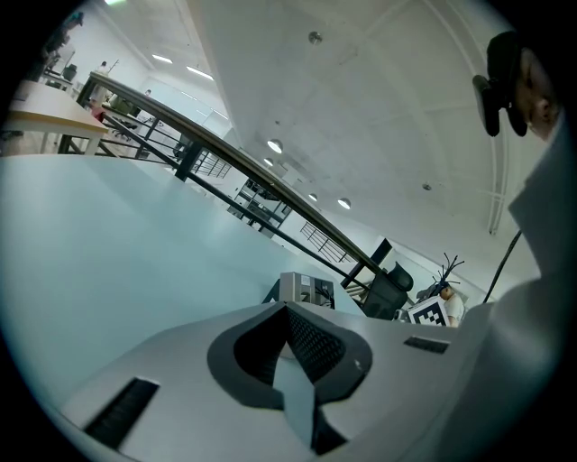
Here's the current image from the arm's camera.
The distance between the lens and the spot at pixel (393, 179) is 10.2 feet.
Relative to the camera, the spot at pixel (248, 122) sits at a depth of 12.5 feet.
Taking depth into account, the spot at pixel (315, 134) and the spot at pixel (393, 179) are 8.6 feet apart.
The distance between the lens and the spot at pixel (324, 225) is 2.8 feet.
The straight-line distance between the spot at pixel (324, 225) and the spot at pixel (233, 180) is 23.3 feet.
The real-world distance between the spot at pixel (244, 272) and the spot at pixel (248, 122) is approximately 17.4 feet.
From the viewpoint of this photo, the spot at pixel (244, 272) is 1.0 feet away.
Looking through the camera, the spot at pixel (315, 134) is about 11.7 feet away.
